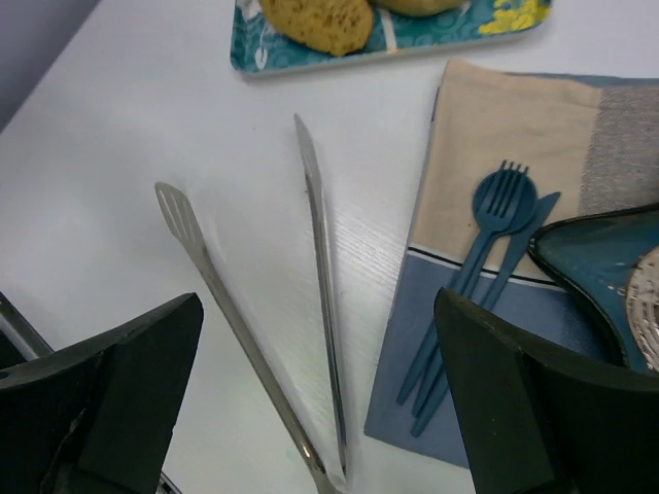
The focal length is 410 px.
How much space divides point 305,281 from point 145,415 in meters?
0.208

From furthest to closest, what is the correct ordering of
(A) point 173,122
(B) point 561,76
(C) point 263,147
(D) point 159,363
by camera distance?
1. (A) point 173,122
2. (C) point 263,147
3. (B) point 561,76
4. (D) point 159,363

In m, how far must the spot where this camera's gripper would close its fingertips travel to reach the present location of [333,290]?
0.155

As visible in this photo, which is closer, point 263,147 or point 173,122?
point 263,147

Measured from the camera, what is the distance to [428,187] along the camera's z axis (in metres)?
0.286

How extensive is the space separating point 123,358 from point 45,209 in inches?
15.39

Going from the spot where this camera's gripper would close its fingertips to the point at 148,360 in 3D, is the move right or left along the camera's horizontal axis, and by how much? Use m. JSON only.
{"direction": "left", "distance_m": 0.043}

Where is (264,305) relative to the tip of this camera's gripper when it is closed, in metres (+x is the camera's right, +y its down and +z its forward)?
(-0.047, 0.023, 0.166)

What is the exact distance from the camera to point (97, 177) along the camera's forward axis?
391 millimetres

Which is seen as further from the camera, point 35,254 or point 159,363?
point 35,254

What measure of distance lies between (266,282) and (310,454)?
0.128 m

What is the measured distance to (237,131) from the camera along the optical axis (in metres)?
0.360

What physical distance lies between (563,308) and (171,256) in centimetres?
30.0

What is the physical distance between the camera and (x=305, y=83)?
354 millimetres

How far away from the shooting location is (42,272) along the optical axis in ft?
1.252

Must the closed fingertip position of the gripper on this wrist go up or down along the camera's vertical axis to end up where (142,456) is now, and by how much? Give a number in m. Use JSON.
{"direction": "down", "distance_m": 0.034}

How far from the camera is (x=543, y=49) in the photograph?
30.4 centimetres

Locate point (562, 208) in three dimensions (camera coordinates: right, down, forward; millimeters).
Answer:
(153, -28, 268)

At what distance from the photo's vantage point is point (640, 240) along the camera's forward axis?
0.238 metres

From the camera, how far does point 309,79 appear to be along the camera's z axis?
1.159 ft

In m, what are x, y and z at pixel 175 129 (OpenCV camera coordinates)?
(-0.146, -0.113, 0.380)

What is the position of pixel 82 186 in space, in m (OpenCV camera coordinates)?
(-0.243, -0.062, 0.393)

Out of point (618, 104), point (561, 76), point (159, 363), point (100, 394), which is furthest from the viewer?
point (561, 76)

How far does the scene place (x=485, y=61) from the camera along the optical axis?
314mm

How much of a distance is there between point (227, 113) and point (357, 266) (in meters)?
0.189

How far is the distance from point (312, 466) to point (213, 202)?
0.726ft

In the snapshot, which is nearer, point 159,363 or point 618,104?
point 159,363
